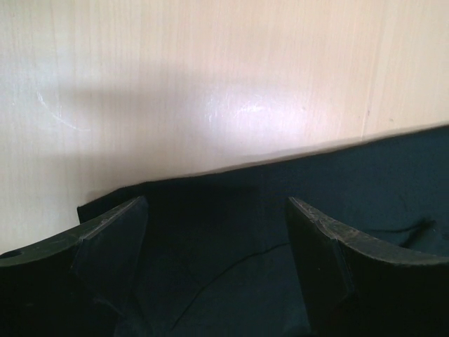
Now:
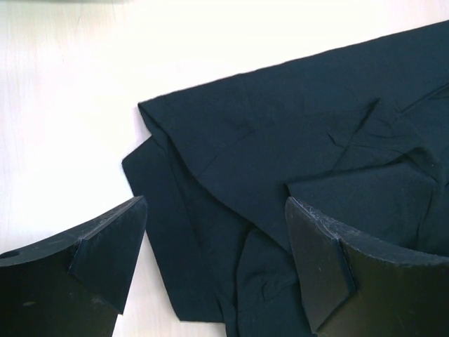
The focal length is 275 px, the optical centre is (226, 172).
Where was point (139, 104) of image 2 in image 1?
[78, 208]
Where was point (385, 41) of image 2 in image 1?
out of view
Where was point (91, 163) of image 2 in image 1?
out of view
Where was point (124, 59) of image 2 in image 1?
[58, 104]
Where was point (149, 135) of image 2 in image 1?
hidden
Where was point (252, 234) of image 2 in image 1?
out of view
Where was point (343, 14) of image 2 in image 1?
[434, 74]
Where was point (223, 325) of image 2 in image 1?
out of view
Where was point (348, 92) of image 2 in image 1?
[397, 201]
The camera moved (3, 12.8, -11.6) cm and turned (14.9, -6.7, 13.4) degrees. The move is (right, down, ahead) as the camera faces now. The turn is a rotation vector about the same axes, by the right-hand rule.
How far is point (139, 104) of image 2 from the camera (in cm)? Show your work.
In image 1: (78, 208)
Lens distortion: small
Corrected for the turn = (78, 208) rotated by (-14.9, 6.7, -13.4) degrees = (127, 312)
Shift in y = 312 - 104 = 208 px
Pixels from centre = 312 - 172 = 140 px
Depth = (focal length * move down - pixels from centre * move ahead) / shift = (275 * 12.8 - 140 * (-11.6)) / 208 = (3520 - (-1624)) / 208 = 5144 / 208 = 24.7 cm
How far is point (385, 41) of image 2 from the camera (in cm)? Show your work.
In image 1: out of view, so can't triangulate
Depth by eye: about 32.7 cm
